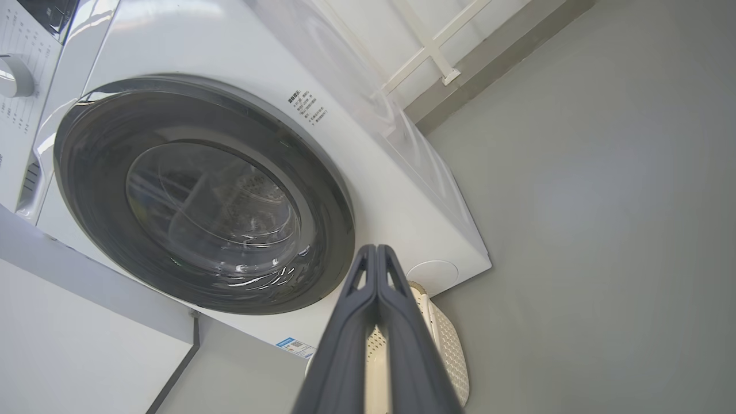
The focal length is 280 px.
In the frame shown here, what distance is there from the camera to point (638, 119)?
517 mm

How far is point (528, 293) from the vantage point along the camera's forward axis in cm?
46.9

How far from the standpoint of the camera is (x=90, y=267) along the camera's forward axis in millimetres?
1499

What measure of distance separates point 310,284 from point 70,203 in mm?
402

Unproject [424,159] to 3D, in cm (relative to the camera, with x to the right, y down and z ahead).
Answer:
(11.7, -9.6, 57.9)

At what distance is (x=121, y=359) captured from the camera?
4.591ft

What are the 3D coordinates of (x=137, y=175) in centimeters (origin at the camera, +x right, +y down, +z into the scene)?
(-37.2, -5.0, 44.4)

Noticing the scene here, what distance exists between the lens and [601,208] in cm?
46.8

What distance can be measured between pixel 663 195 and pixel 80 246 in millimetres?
984

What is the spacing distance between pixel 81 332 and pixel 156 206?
1.456 metres

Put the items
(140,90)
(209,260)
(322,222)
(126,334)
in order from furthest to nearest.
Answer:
1. (126,334)
2. (209,260)
3. (322,222)
4. (140,90)

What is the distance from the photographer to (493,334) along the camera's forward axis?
1.540 ft

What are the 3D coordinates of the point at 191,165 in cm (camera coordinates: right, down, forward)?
(-28.6, -6.7, 45.2)

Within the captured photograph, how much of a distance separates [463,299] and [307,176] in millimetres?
393

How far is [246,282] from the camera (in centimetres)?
57.1

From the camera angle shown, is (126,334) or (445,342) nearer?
(445,342)

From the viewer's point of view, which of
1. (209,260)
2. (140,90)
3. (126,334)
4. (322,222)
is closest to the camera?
(140,90)

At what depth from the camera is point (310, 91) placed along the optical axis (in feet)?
1.153

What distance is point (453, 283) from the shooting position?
0.570 m

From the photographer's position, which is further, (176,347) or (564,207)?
(176,347)

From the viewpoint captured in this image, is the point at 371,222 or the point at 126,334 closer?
the point at 371,222

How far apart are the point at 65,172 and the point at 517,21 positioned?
136.1cm

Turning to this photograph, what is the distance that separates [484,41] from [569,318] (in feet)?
3.602
